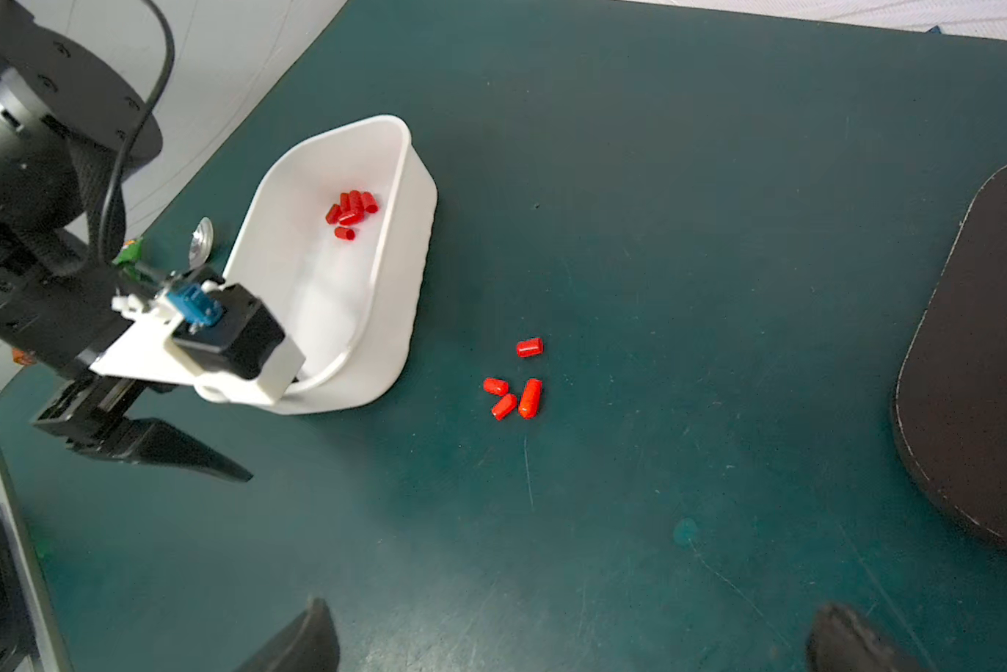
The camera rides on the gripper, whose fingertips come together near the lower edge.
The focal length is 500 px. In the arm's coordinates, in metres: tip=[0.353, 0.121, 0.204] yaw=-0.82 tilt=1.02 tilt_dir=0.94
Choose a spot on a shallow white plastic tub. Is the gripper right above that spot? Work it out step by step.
Shallow white plastic tub: at (339, 290)
Where the gripper would land: (674, 660)
Error right in the image ≈ -0.284 m
Error up in the image ≈ 0.283 m
Image right, in the arm's axes = (cos(yaw), sin(yaw)) = (cos(-0.82), sin(-0.82)) = (0.682, -0.731)
Image up, in the arm's axes = (-sin(yaw), cos(yaw)) = (0.731, 0.682)
Move = error right × image right + error up × image up = -0.284 × (0.682, -0.731) + 0.283 × (0.731, 0.682) = (0.013, 0.401) m
New position = tip + move = (0.353, 0.121) + (0.013, 0.401) = (0.366, 0.522) m
Length of the move = √(0.013² + 0.401²) = 0.401 m
Lined up (within 0.02 m)? 0.401 ≥ 0.02, so no
